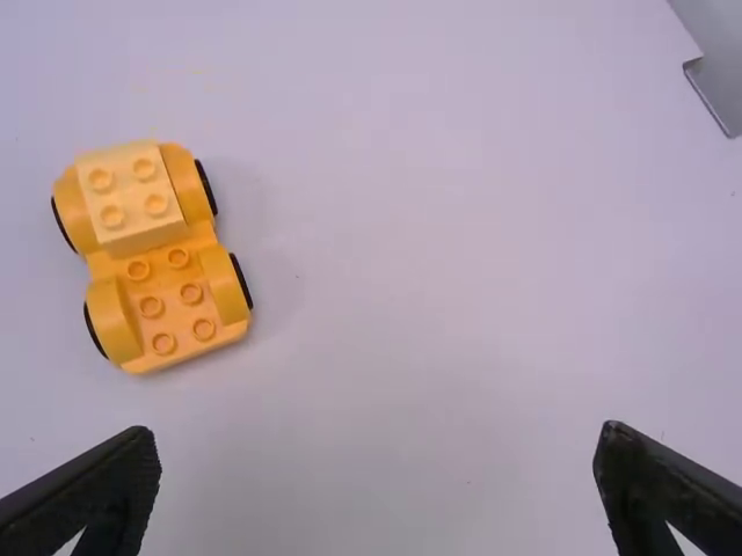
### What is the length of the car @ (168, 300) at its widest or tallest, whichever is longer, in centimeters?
roughly 8.9 cm

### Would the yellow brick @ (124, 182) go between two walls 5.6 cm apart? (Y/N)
Y

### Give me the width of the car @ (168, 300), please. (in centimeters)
roughly 5.0 cm

